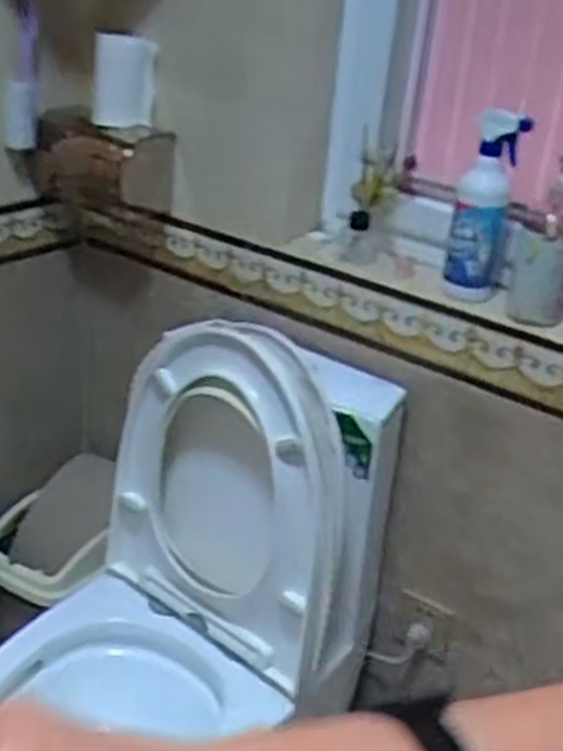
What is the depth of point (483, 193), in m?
1.161
